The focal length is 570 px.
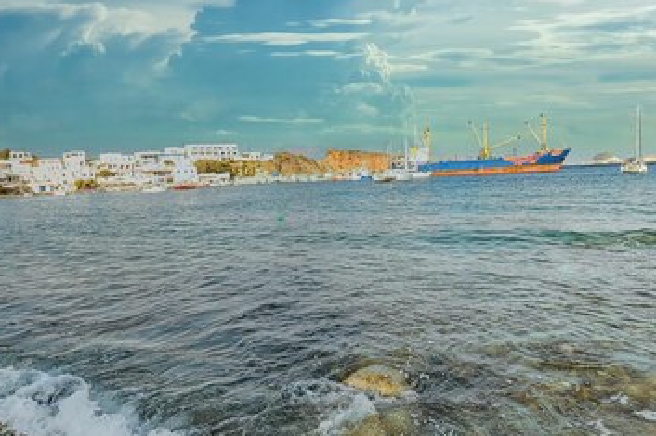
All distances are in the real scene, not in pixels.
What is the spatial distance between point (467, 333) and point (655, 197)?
68.9 metres

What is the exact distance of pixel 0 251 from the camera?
39303 mm

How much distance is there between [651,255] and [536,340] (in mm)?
18738

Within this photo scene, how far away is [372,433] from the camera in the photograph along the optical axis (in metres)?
9.75

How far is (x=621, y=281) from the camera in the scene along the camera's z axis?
932 inches

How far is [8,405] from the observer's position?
10279 millimetres

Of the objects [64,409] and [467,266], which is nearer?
[64,409]

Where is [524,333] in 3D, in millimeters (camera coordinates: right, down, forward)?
(5233, 3166, 15924)

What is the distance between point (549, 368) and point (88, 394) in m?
10.1

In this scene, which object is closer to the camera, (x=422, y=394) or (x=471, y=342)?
(x=422, y=394)

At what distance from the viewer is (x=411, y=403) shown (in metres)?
11.1

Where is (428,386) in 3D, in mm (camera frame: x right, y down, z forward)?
(2059, 3568, 12004)

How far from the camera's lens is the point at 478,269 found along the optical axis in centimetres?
2694

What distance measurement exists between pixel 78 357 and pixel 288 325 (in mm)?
6260

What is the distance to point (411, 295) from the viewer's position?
21.5 meters

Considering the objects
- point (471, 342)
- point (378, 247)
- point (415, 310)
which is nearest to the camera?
point (471, 342)

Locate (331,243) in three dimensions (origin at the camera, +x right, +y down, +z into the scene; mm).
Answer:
(126, 1902, 39714)

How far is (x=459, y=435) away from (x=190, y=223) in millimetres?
56573

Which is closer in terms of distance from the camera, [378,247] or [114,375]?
[114,375]

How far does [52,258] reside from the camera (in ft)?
114

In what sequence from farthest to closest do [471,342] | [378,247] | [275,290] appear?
[378,247] → [275,290] → [471,342]

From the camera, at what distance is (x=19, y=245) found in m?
43.3

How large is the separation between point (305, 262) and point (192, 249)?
11.1m
